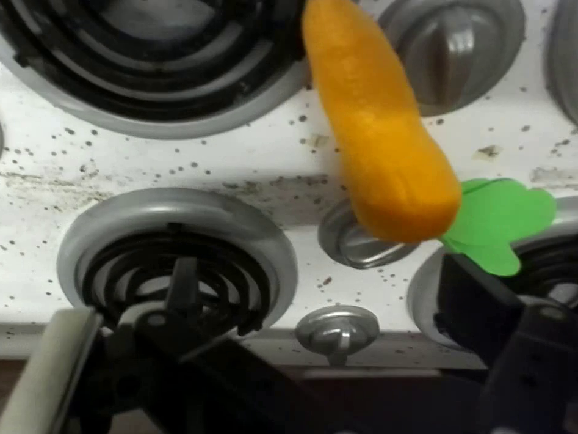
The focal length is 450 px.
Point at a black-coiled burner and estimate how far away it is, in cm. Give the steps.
Location: (133, 264)
Endpoints: (86, 270), (270, 286)
Size in pixels = sqrt((270 - 86)**2 + (286 - 270)**2) = 185 px
Real size ~ 9.5 cm
Depth = focal length * real size / size in pixels = 450 * 9.5 / 185 = 23.1 cm
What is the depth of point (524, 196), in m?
0.19
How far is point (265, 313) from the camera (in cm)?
25.1
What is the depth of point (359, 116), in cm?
13.6
